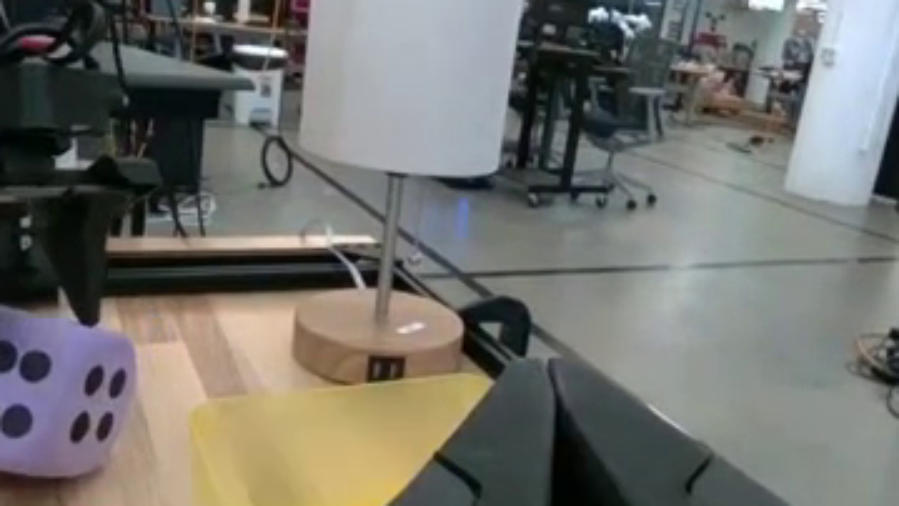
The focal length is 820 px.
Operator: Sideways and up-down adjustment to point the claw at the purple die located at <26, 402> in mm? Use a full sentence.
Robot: Getting the TCP in line with the purple die located at <26, 402> takes 244 mm to the left and 168 mm down.
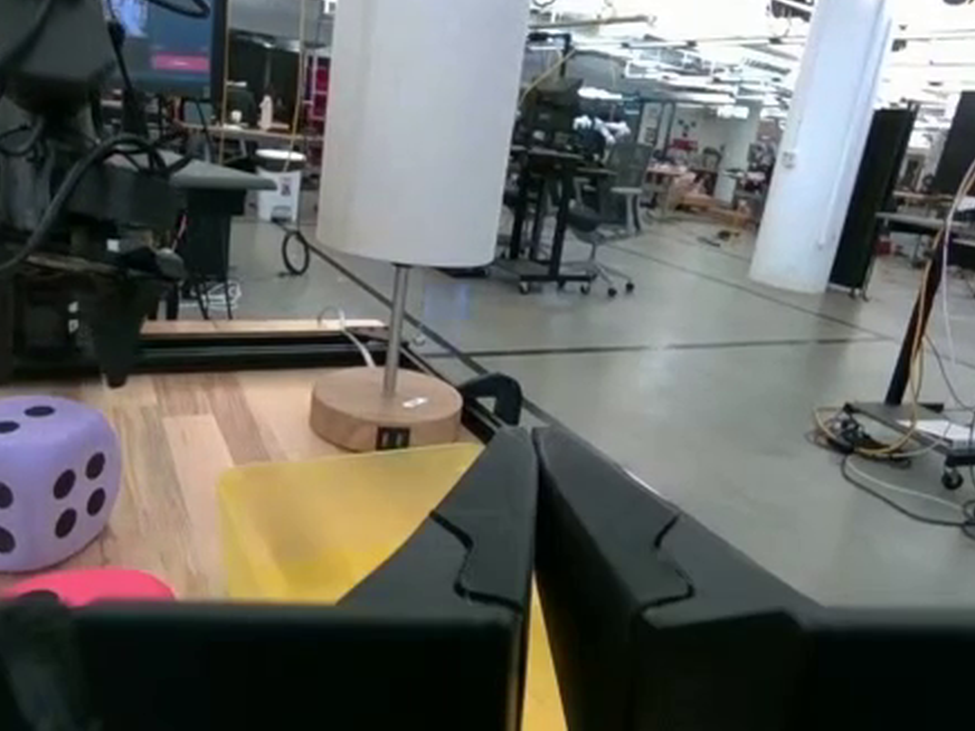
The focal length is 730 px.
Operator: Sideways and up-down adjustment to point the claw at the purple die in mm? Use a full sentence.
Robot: Getting the TCP in line with the purple die takes 256 mm to the left and 154 mm down.
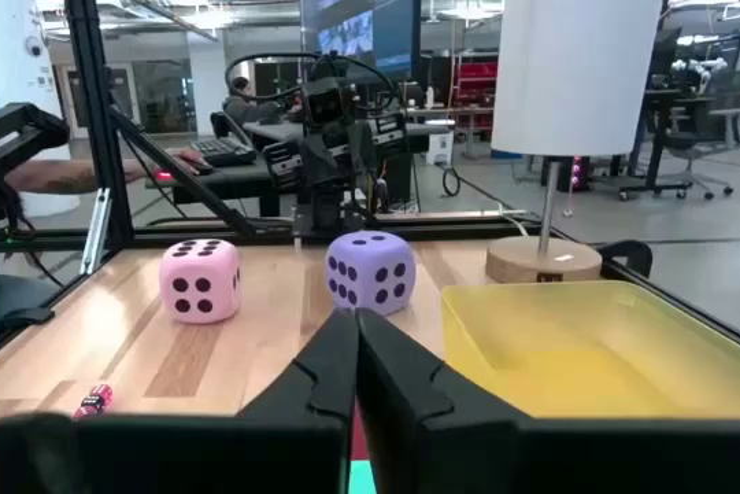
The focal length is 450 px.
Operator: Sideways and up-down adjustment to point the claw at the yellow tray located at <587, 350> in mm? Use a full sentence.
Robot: Getting the TCP in line with the yellow tray takes 255 mm to the right and 189 mm down.
